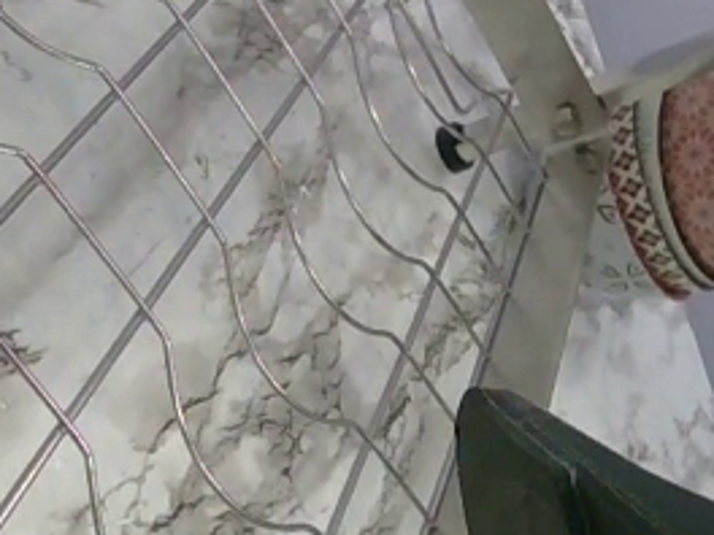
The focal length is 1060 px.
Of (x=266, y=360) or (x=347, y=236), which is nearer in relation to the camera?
(x=266, y=360)

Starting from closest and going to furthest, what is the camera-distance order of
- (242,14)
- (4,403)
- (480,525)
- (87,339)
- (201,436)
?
(480,525) < (4,403) < (87,339) < (201,436) < (242,14)

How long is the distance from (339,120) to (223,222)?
0.100 metres

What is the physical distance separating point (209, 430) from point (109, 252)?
63mm

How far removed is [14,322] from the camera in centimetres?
27.0

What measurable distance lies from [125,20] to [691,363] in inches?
19.94

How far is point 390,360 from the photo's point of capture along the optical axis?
419 mm

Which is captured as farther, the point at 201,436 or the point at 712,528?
the point at 201,436

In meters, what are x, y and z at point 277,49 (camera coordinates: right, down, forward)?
(-0.031, -0.084, 0.410)

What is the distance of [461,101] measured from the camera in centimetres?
53.7

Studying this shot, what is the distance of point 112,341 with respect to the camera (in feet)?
0.973

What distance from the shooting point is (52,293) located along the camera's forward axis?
283 mm

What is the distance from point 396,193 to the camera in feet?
1.501

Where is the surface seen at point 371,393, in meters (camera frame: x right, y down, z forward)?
(0.005, 0.047, 0.402)

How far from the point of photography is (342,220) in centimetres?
41.6

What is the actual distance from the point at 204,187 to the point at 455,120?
207mm

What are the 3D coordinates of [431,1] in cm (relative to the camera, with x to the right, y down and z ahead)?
(3.5, -13.2, 53.7)

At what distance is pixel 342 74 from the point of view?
446mm

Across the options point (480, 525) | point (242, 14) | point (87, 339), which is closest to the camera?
point (480, 525)

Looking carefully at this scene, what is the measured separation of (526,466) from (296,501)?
0.770ft

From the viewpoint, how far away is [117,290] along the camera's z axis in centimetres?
30.4

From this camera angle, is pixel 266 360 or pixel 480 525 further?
pixel 266 360

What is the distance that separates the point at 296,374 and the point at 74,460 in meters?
0.108
